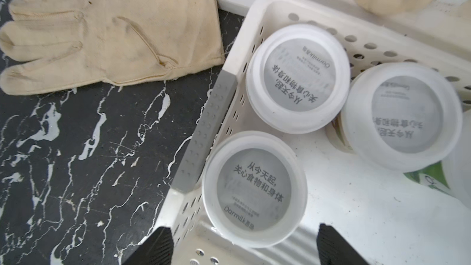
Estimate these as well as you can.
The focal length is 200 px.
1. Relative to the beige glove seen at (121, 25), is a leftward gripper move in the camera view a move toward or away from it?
toward
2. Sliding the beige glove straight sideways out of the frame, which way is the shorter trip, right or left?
left
